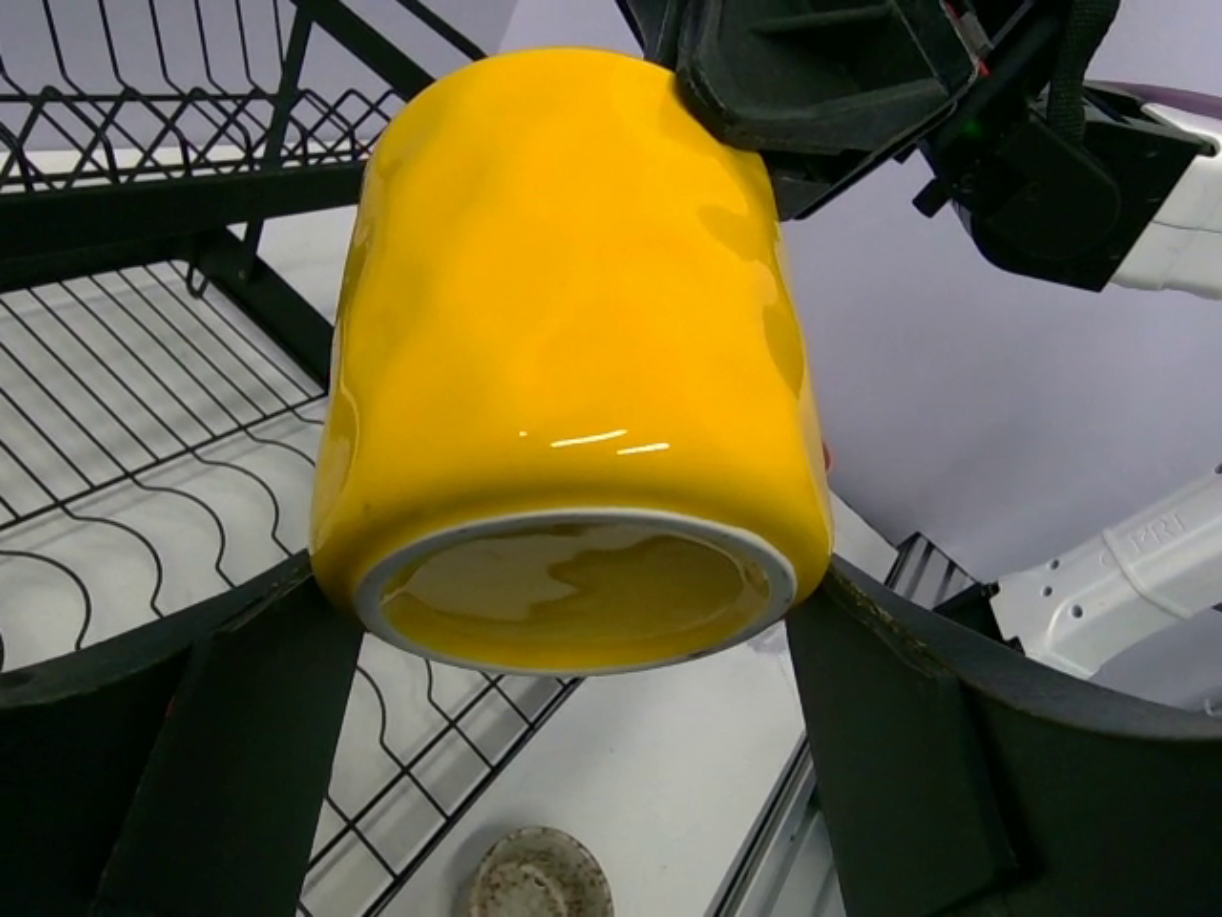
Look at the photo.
What would a ruler say the yellow cup at (x=569, y=482) is, lengthwise? Answer: 4.4 inches
How wide must the gripper open to fit around the yellow cup at (x=569, y=482)? Answer: 2.9 inches
